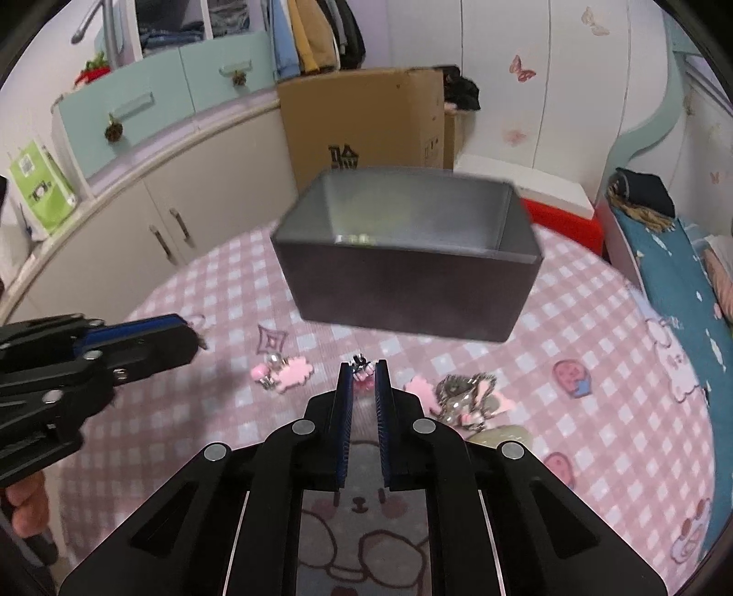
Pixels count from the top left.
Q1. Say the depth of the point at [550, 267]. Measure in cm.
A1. 20 centimeters.

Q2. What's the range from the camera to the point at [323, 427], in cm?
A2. 8 centimeters.

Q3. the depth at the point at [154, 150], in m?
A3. 0.53 meters.

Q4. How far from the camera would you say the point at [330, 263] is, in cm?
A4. 15 centimeters.

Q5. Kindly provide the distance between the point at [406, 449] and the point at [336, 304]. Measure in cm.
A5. 11 centimeters.

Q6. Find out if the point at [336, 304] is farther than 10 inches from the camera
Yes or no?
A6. No.

